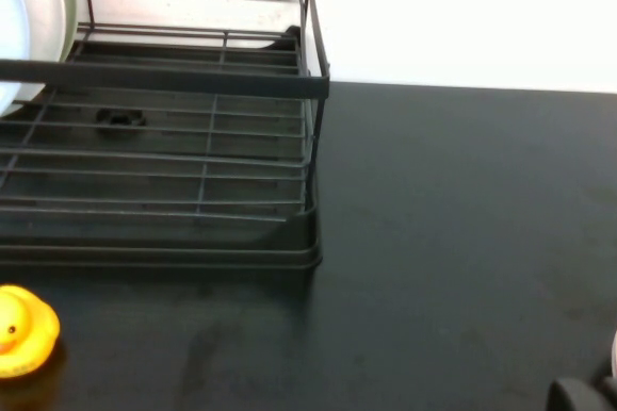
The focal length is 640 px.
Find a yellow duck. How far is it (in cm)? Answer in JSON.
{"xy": [29, 324], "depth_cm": 34.5}
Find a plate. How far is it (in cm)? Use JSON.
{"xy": [15, 38], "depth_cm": 47.7}
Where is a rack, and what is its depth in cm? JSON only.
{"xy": [162, 150], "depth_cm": 50.9}
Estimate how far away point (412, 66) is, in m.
0.706
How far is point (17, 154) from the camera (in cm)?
47.6
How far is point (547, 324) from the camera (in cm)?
41.9
